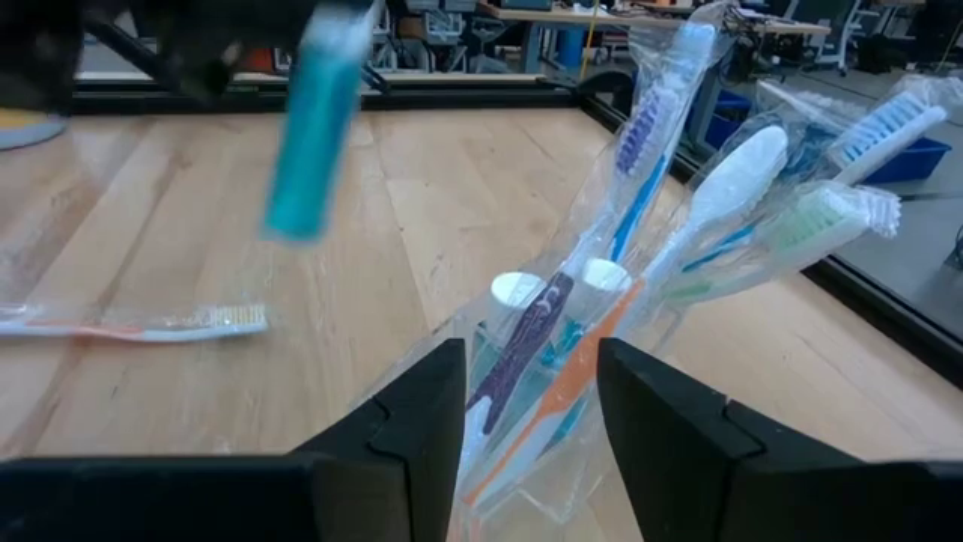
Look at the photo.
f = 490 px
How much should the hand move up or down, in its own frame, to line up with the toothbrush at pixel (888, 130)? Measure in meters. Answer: Shift 0.044m up.
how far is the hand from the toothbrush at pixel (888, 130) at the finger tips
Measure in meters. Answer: The toothbrush at pixel (888, 130) is 0.143m away.
